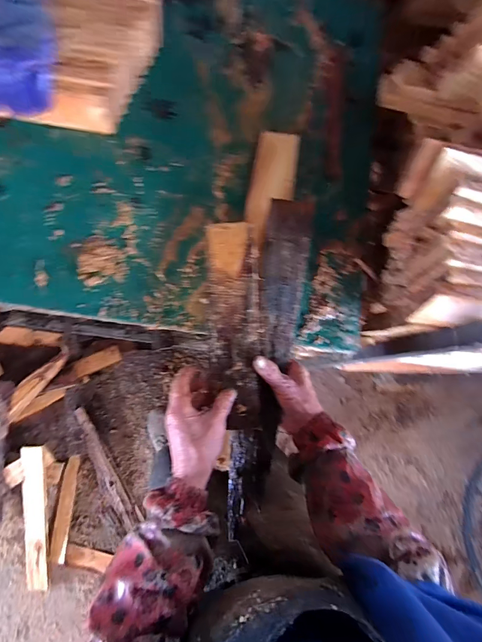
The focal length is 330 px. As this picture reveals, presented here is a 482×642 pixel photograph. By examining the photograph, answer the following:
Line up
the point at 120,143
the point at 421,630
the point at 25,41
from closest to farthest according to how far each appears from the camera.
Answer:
the point at 421,630 → the point at 25,41 → the point at 120,143

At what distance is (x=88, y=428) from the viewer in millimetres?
1242

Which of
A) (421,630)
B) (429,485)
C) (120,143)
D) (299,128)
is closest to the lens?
(421,630)

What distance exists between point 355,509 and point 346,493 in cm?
1.9

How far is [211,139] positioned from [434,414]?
1.462 metres

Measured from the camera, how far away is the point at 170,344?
117.3 centimetres

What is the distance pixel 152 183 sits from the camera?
53.8cm

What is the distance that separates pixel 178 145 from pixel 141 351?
93.6 cm

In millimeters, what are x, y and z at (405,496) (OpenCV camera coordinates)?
(709, 760, 1436)

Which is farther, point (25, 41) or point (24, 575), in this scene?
point (24, 575)

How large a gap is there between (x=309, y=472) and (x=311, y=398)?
0.323 feet

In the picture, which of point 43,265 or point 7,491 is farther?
point 7,491

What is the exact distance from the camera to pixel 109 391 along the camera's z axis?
1305 millimetres

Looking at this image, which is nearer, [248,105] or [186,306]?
[186,306]

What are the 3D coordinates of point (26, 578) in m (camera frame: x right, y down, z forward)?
(-0.777, 0.934, 1.172)

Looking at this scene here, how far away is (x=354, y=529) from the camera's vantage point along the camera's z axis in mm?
385

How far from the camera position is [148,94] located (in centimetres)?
56.2

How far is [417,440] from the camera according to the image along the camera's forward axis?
145.7 centimetres

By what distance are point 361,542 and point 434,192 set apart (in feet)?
1.445

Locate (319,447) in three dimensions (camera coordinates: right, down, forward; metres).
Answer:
(0.102, 0.165, 0.433)

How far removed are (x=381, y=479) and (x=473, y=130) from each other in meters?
1.356

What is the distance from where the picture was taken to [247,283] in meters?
0.496

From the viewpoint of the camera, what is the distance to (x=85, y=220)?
1.697 ft
